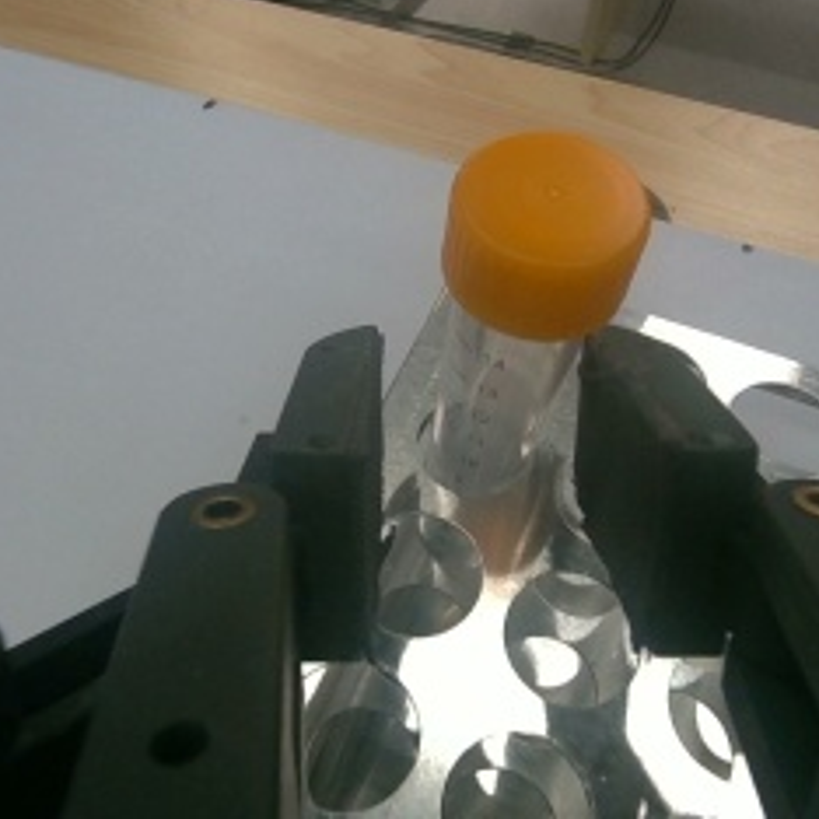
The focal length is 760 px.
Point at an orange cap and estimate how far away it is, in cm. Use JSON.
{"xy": [547, 208], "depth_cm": 7.6}
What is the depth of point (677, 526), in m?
0.076
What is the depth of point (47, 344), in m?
0.225
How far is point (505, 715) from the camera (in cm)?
8.7
